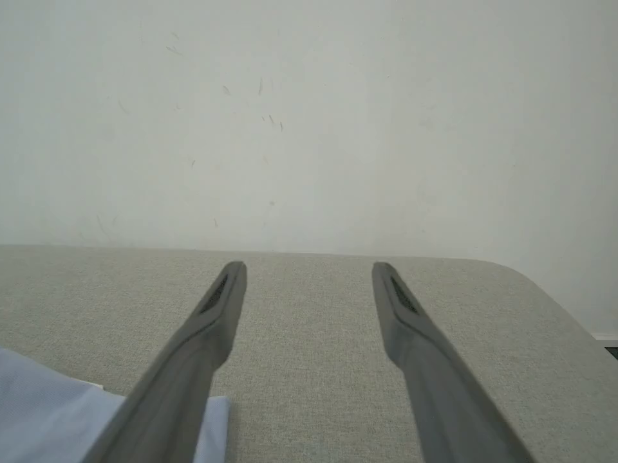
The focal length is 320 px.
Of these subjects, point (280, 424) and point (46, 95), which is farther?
point (46, 95)

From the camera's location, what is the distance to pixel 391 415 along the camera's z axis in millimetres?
261

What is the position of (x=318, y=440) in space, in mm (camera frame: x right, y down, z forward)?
(8, 162, 243)

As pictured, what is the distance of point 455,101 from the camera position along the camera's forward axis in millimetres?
533

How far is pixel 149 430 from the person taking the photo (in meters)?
0.055

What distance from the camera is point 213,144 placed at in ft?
1.965

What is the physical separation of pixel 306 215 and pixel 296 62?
28.1 cm

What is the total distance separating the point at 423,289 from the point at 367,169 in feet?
0.872

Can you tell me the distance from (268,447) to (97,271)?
1.196 feet

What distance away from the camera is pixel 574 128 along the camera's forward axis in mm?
536

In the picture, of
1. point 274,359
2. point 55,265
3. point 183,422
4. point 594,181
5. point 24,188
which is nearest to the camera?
point 183,422

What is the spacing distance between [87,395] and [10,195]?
0.679 meters

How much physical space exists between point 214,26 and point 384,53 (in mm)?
279

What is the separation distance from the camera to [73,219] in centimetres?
70.7

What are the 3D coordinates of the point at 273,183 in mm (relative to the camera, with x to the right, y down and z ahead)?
(-71, -95, 627)

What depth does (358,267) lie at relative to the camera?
469 mm

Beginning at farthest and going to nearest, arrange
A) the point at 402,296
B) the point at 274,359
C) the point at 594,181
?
1. the point at 594,181
2. the point at 274,359
3. the point at 402,296

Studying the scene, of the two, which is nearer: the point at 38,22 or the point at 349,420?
the point at 349,420

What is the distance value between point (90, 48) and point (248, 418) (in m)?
0.637

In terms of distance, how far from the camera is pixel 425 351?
0.239 feet

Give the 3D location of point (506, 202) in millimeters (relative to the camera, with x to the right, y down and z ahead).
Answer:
(384, -56, 609)

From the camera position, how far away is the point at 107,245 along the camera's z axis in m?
0.730

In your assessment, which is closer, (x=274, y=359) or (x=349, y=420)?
(x=349, y=420)
